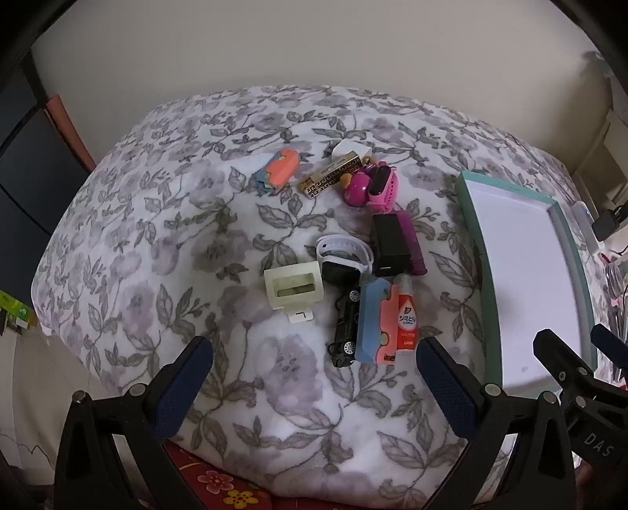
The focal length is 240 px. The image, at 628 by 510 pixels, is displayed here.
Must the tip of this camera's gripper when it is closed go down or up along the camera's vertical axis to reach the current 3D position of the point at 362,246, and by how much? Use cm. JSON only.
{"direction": "up", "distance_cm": 5.7}

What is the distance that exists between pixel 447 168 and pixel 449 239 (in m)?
0.137

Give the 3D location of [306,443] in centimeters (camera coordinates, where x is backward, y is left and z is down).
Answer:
(-17.3, 0.6, 15.3)

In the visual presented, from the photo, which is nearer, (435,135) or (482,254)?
(482,254)

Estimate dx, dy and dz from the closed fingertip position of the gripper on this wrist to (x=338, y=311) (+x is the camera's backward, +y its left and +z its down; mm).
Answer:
(-96, -25, 5)

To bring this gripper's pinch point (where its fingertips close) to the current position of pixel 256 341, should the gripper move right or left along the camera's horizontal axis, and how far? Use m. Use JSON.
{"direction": "left", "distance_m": 0.053}

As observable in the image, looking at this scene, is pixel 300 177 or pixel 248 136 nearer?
pixel 300 177

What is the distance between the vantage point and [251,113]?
0.406 m

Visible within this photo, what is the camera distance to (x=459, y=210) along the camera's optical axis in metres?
0.272

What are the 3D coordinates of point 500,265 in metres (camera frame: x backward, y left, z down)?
(-0.232, -0.232, -0.005)

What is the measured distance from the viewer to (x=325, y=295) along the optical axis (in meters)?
0.235

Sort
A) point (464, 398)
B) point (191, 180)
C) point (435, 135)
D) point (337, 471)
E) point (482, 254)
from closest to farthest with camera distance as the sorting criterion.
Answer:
point (464, 398), point (337, 471), point (482, 254), point (191, 180), point (435, 135)

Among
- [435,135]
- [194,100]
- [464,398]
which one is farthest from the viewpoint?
[194,100]

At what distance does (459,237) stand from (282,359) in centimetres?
24.3

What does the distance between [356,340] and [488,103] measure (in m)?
0.601

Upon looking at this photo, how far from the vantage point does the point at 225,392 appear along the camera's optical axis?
19.6 cm

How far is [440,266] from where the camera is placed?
0.240 meters

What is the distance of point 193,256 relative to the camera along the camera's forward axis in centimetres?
26.3

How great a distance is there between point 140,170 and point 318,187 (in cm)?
37.8

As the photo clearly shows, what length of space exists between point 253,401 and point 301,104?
50.7 centimetres

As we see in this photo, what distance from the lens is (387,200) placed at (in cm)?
27.6

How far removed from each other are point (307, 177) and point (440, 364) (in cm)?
28.3

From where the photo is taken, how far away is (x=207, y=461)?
0.531 feet

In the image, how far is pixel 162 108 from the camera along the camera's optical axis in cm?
51.6

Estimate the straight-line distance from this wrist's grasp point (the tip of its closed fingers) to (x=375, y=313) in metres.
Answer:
0.069

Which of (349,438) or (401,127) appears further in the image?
(401,127)

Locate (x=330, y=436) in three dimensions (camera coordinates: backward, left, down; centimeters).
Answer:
(-17.5, -1.6, 14.7)
